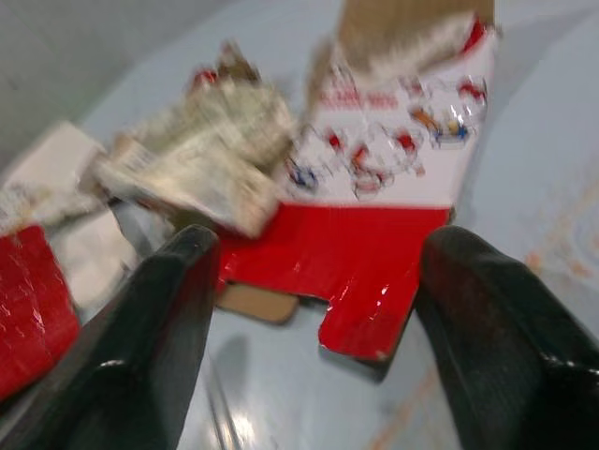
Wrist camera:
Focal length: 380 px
The 3D distance between the red-and-white carton at (x=374, y=253) and the spot at (x=463, y=98) comes to 8 centimetres.
Of the spot at (x=54, y=350) and the spot at (x=368, y=229), the more distant from the viewpoint is the spot at (x=54, y=350).
Comparing the spot at (x=264, y=179) and the red-and-white carton at (x=374, y=253), the more distant object is the spot at (x=264, y=179).
